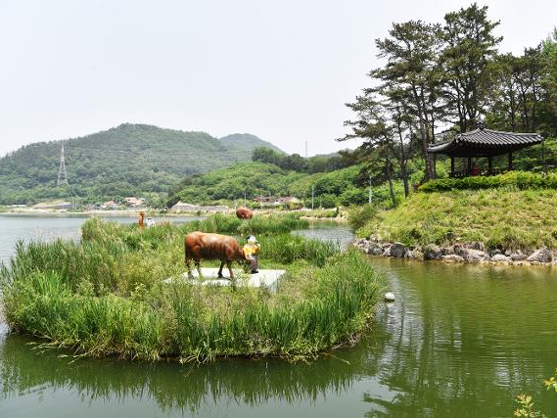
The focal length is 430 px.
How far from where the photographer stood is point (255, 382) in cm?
684

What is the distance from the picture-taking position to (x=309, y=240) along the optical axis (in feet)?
56.0

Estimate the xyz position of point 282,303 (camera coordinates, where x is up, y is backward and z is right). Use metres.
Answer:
(-1.87, -8.54, 0.08)

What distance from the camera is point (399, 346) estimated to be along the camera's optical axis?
8.51m

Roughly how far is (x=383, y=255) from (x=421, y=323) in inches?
450

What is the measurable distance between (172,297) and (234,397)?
2268mm

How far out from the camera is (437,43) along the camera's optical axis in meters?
31.9

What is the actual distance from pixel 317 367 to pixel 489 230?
1504 centimetres

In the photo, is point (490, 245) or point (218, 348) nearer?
point (218, 348)

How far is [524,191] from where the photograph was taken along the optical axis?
21.8 m

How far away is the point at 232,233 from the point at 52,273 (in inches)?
773

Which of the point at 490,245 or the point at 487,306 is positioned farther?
the point at 490,245

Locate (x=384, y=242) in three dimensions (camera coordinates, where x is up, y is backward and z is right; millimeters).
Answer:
(-1686, -21909, 5347)

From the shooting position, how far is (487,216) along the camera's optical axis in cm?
2038

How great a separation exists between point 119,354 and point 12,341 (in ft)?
9.34

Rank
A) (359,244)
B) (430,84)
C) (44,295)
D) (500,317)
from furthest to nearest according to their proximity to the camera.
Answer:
1. (430,84)
2. (359,244)
3. (500,317)
4. (44,295)

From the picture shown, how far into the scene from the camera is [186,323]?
24.0ft

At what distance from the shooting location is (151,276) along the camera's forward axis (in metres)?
10.3

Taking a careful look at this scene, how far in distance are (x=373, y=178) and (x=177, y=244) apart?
27030mm

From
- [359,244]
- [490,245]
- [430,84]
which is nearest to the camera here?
[490,245]

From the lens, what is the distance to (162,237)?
1923cm

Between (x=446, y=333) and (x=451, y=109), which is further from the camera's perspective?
(x=451, y=109)

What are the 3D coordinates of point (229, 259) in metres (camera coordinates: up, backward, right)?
(-1.28, -10.89, -1.23)
